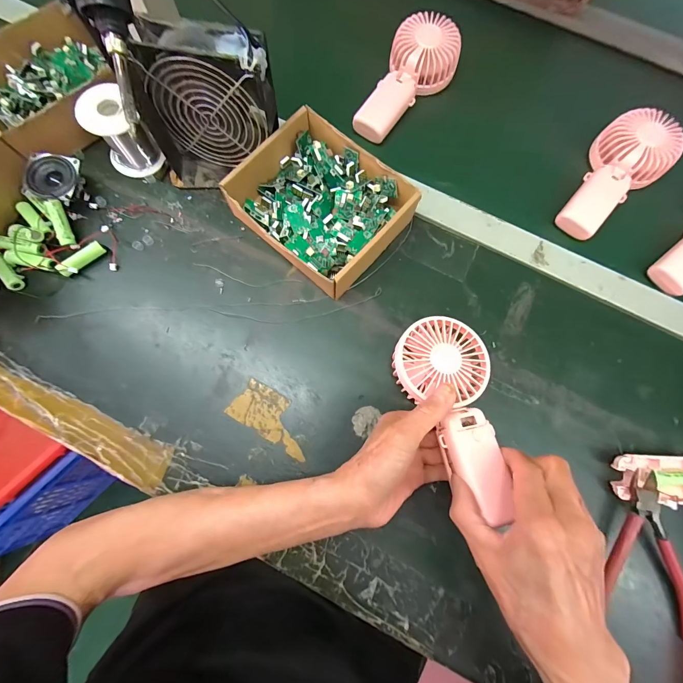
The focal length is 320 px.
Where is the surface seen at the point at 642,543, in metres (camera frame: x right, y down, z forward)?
(0.288, 0.194, 0.309)

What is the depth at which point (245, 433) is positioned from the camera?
1.067 ft

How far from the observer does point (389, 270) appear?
368 mm

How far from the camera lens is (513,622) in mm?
209

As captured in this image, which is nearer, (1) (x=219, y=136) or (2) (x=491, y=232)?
(1) (x=219, y=136)

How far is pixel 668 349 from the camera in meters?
0.35

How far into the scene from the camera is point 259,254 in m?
0.37

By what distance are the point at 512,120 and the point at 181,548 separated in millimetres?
888

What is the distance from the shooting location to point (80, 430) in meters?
0.32

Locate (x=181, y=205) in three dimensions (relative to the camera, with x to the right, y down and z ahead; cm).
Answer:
(-18.8, -16.0, 37.6)

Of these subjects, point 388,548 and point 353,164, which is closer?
point 388,548

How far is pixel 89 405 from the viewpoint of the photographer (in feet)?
1.06

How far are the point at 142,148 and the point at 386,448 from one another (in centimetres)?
41.9

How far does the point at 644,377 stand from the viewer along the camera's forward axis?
13.71 inches

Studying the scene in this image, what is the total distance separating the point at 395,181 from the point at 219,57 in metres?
0.19

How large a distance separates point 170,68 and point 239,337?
25.0cm

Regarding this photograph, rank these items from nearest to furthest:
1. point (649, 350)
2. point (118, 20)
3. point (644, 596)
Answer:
point (118, 20)
point (644, 596)
point (649, 350)

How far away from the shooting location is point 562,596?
0.656 ft

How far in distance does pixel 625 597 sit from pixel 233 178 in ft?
1.85

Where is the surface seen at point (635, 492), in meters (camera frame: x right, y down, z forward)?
(0.280, 0.144, 0.306)

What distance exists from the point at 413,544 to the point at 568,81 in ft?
2.69

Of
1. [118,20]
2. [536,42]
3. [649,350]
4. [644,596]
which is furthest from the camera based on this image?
[536,42]
